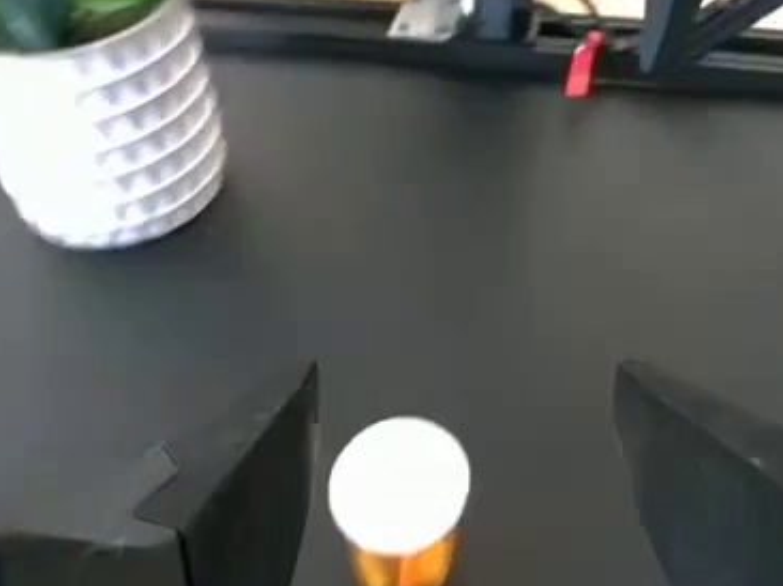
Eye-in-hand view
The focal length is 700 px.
What is the full left/right, up/down, forward/back move of the jaws toward the orange bottle in cm?
=> Left by 1.2 cm / down by 9.2 cm / forward by 8.7 cm.
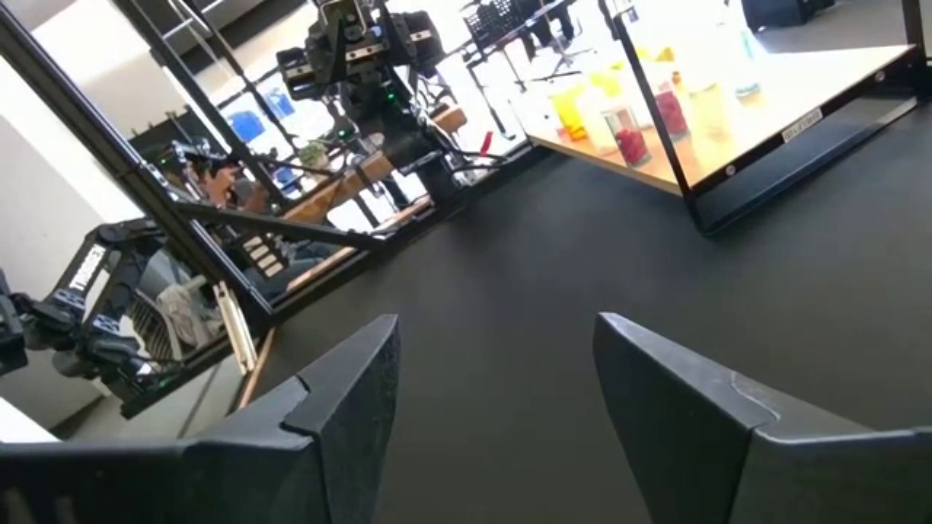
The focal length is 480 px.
What is the full left/right, up/down, forward/back move of the jaws toward the bottles located at 628,118 in cm?
=> Right by 15.0 cm / up by 2.5 cm / forward by 39.4 cm.
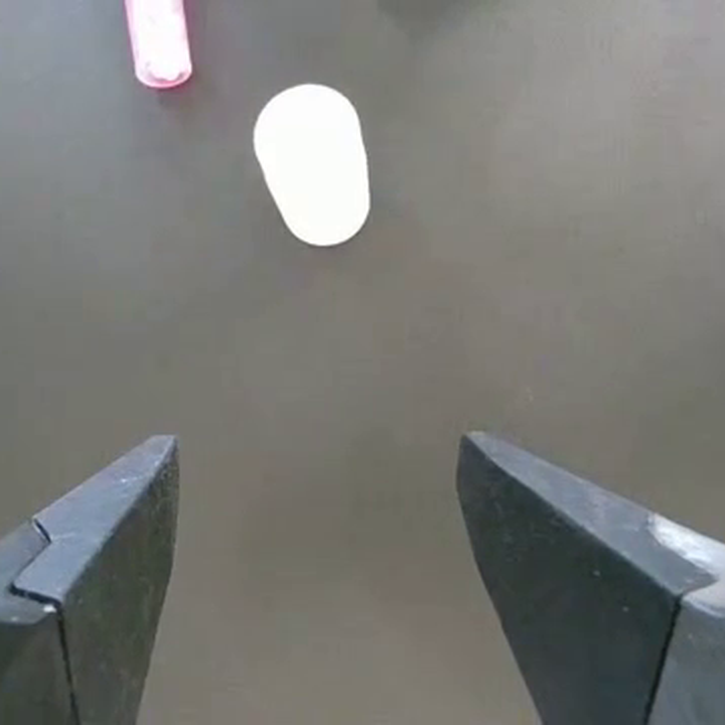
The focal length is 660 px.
What is the full left/right, up/down, forward/back move of the jaws toward the pink bottle located at 160,41 in cm?
=> Left by 5.6 cm / up by 8.4 cm / forward by 18.9 cm.
